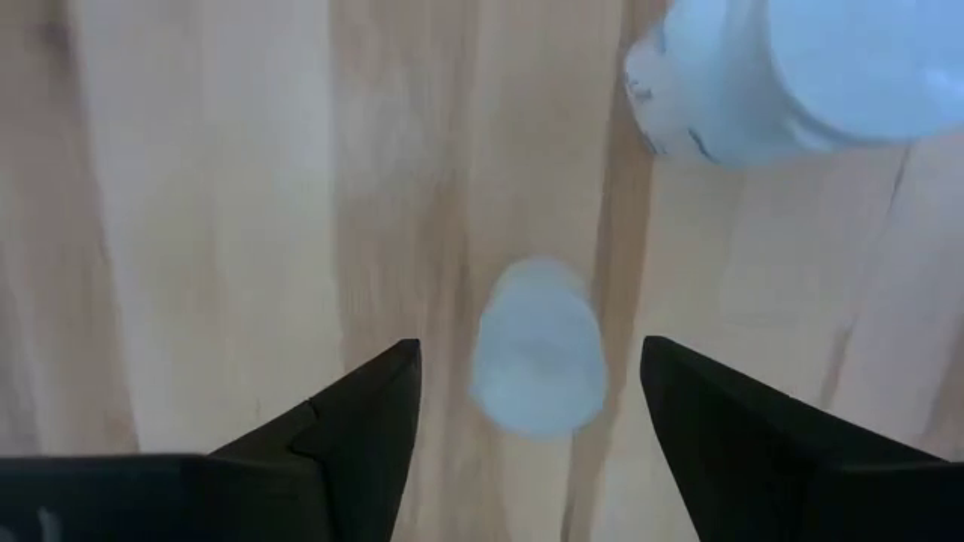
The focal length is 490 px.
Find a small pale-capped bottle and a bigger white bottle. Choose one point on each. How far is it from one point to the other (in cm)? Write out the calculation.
Small pale-capped bottle: at (536, 366), depth: about 10.9 cm
Bigger white bottle: at (784, 76), depth: about 7.0 cm
Gap in the image plane: about 5.9 cm
Depth gap = 10.9 - 7.0 = 3.9 cm
Total distance = sqrt(gap in the image plane^2 + depth gap^2) = sqrt(5.9^2 + 3.9^2) = 7.1 cm
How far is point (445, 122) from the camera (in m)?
0.156
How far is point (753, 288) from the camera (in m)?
0.160
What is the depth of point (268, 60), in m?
0.156
